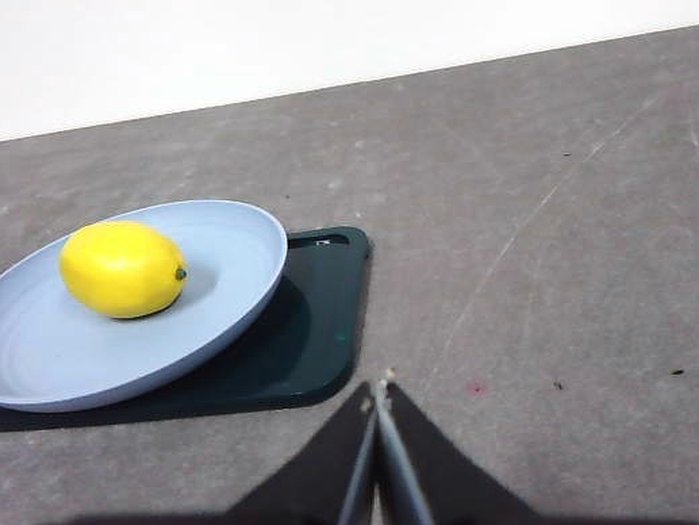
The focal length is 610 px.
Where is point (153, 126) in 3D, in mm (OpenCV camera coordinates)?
(-232, -161, 741)

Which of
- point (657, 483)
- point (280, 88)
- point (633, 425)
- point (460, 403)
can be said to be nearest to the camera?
point (657, 483)

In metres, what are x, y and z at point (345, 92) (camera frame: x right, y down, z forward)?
(-0.004, -0.198, 0.718)

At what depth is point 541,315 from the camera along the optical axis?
319 millimetres

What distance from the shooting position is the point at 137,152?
2.211 feet

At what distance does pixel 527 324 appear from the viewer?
1.036 ft

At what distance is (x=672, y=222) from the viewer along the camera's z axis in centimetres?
36.6

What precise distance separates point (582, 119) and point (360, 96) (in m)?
0.261

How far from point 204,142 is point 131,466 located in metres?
0.435

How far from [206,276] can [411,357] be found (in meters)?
0.156

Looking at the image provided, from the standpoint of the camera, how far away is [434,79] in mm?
695

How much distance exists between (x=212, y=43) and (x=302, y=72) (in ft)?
0.352

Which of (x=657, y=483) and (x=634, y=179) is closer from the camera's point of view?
(x=657, y=483)

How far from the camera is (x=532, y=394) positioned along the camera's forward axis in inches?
10.85

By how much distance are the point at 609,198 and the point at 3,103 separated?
73.2 centimetres

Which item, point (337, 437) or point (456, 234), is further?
point (456, 234)

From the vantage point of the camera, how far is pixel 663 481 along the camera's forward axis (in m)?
0.226

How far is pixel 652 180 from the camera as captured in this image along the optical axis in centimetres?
41.3

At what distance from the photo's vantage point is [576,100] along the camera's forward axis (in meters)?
0.560

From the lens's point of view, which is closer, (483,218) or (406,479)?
(406,479)

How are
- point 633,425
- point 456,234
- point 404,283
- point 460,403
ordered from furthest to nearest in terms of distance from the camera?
point 456,234 → point 404,283 → point 460,403 → point 633,425

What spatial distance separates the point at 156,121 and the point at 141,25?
4.24 inches

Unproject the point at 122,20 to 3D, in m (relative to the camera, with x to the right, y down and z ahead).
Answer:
(-0.261, -0.278, 0.726)
